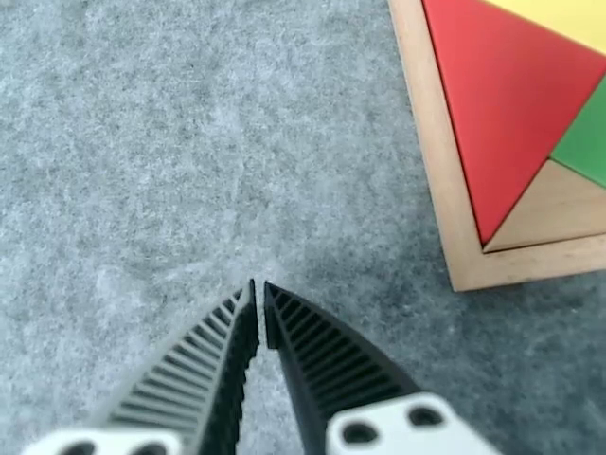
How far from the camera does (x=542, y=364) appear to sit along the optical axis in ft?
0.40

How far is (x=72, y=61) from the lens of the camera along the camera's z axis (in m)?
0.19

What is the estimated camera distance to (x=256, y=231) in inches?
5.97

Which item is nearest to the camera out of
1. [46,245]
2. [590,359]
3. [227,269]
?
[590,359]

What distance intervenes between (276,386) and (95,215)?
0.10m

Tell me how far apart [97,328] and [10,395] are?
46mm

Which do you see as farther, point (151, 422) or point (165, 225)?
point (165, 225)

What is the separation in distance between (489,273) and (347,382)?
0.201ft

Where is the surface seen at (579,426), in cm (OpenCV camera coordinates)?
(7.7, 5.4, 11.8)

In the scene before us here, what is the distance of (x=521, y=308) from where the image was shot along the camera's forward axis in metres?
0.13

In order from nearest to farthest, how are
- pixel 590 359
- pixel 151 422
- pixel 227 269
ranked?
pixel 151 422 → pixel 590 359 → pixel 227 269

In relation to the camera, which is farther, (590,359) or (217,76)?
(217,76)

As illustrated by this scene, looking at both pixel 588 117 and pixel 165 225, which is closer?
pixel 588 117

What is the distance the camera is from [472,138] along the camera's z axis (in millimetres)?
131

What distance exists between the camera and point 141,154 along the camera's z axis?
0.557 ft

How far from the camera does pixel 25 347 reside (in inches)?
6.61

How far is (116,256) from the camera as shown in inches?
6.47

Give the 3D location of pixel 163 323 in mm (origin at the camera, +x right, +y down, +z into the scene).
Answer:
(-50, 34, 155)

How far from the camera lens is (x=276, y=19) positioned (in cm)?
16.5

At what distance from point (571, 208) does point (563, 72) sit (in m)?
0.04

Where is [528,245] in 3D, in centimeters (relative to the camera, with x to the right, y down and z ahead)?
(6.5, 0.4, 12.3)

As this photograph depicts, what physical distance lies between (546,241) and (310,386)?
81 millimetres

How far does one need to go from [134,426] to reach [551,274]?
0.11 m
